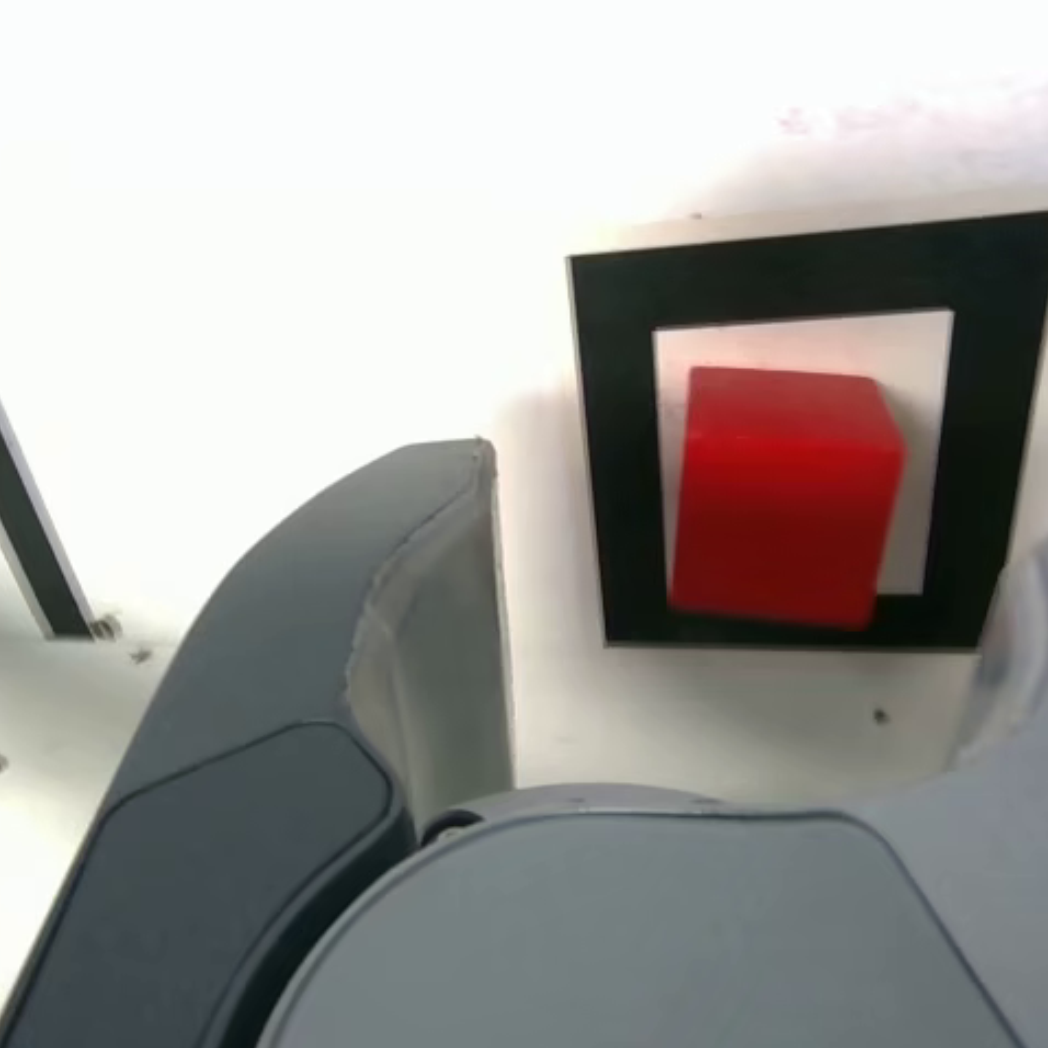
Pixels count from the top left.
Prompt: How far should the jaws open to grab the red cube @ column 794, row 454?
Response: 3.9 cm.

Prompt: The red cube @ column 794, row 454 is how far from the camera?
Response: 15.7 cm.

